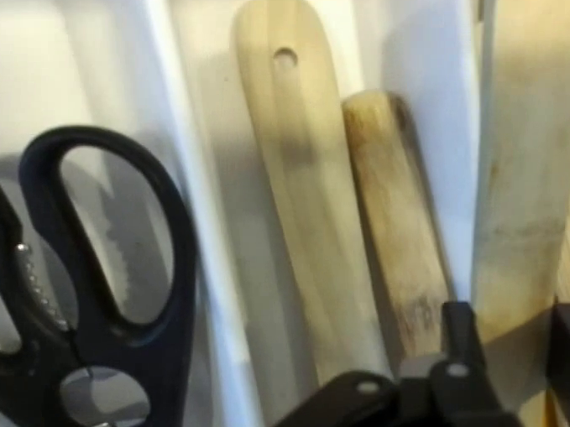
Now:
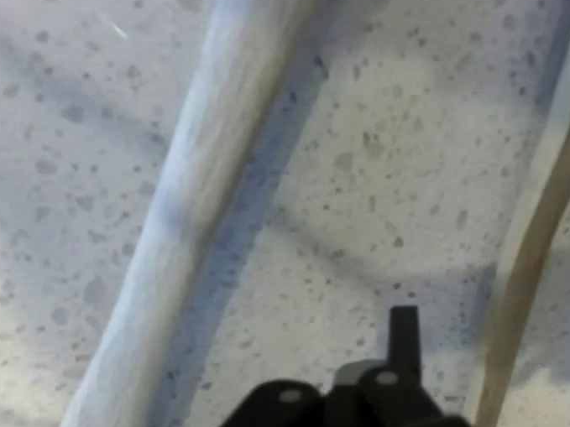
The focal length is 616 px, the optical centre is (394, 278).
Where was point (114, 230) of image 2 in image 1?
out of view
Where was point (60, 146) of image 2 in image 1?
out of view
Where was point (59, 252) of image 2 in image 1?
out of view
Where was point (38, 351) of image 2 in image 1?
out of view
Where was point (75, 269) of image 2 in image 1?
out of view
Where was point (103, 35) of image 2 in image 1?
out of view
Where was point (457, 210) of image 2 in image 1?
out of view
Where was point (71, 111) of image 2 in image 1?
out of view
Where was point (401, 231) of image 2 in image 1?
out of view
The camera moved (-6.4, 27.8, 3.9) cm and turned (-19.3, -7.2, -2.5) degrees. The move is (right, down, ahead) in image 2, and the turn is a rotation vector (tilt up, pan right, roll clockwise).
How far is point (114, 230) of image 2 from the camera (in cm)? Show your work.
Match in image 1: out of view, so can't triangulate
Depth by eye ≈ 17.0 cm
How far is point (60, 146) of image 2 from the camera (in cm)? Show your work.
Match in image 1: out of view, so can't triangulate
Depth by eye ≈ 15.7 cm
